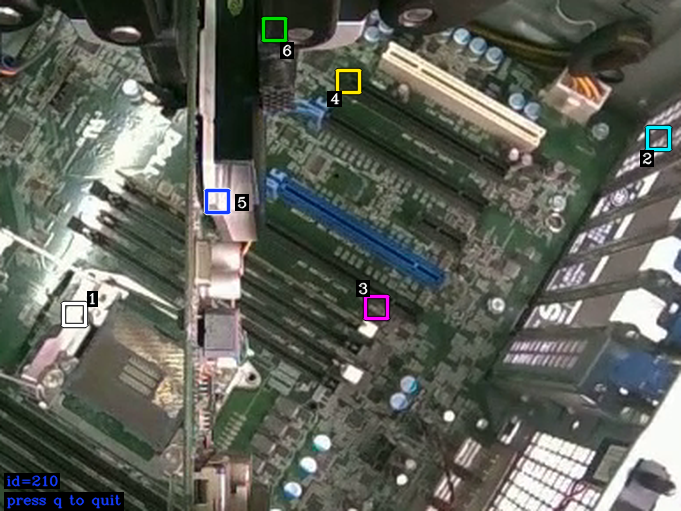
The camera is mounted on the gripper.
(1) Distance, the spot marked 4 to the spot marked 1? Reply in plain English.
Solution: Around 17.5 cm, point to point.
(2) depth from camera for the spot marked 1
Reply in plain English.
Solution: Approximately 32.1 cm.
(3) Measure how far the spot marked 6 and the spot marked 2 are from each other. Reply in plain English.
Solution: ~25.8 cm
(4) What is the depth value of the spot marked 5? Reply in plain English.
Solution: Roughly 14.3 cm.
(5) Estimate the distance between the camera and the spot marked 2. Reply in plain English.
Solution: I'd say 31.9 cm.
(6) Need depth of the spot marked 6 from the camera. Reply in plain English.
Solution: Looks like 10.6 cm.
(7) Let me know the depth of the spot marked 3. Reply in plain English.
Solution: The spot marked 3 sits about 34.2 cm away.
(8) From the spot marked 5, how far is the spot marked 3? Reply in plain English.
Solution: I get 20.7 cm.
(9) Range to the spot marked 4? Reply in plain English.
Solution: Somewhere near 34.9 cm.
